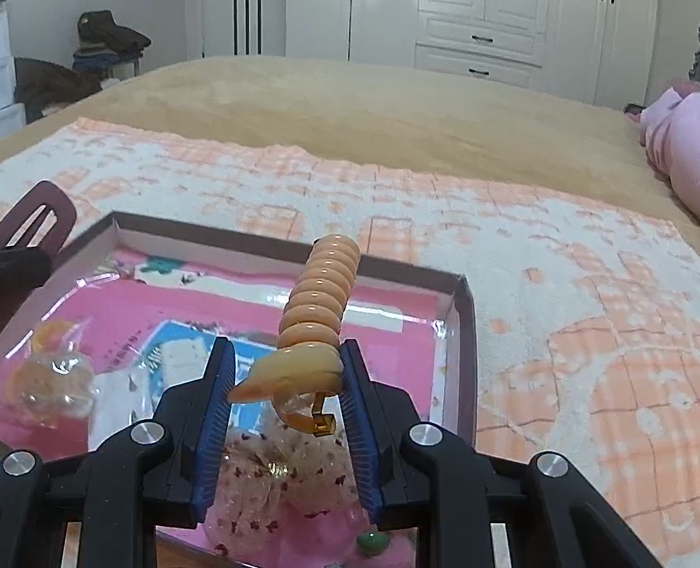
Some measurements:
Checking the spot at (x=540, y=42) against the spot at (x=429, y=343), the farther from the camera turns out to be the spot at (x=540, y=42).
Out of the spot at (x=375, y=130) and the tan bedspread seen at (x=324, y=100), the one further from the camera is the tan bedspread seen at (x=324, y=100).
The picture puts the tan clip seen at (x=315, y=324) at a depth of 5.2 in.
